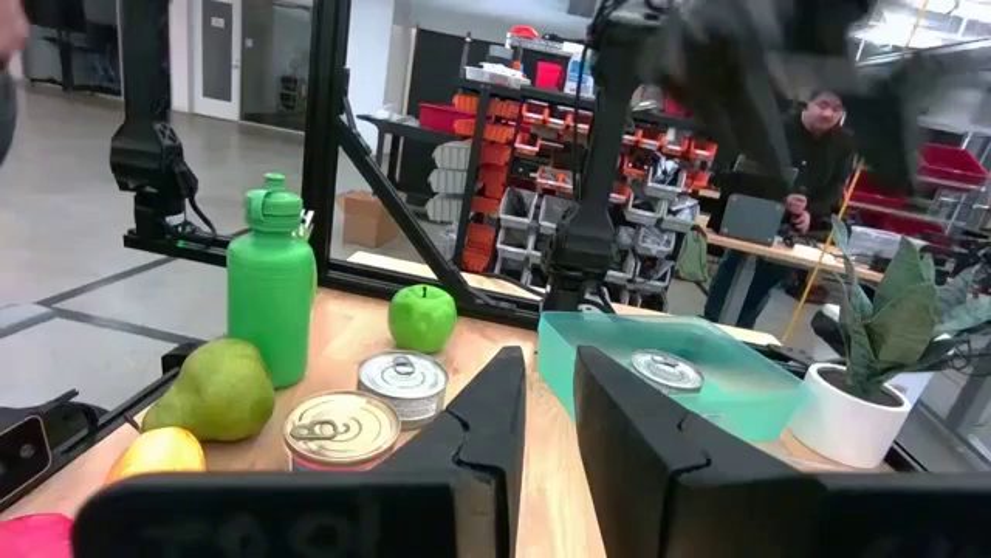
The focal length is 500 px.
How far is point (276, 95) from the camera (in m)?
4.963
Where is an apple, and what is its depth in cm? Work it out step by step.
Location: (421, 307)
Endpoints: (389, 319), (456, 319)
Span in pixels = 456 - 389 = 67 px
Real span ≈ 7.5 cm
Depth = focal length * real span / span in pixels = 500 * 7.5 / 67 = 56.0 cm
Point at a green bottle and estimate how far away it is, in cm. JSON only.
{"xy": [270, 256], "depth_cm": 42.8}
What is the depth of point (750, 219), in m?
2.112
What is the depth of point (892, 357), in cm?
49.1
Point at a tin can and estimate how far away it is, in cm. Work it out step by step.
Location: (342, 425)
Endpoints: (284, 430), (398, 430)
Span in pixels = 398 - 284 = 114 px
Real span ≈ 8.2 cm
Depth = focal length * real span / span in pixels = 500 * 8.2 / 114 = 36.0 cm
